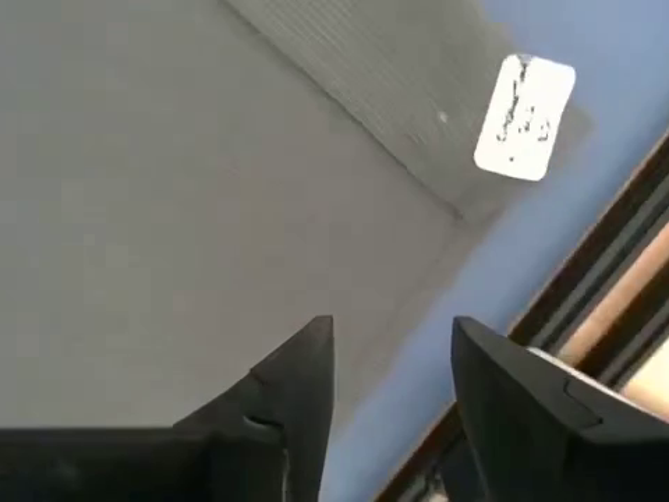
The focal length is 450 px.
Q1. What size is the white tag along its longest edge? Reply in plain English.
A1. A ruler laid along the white tag would read about 5.8 centimetres.

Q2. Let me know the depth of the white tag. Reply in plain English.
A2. The camera is separated from the white tag by 23.0 centimetres.

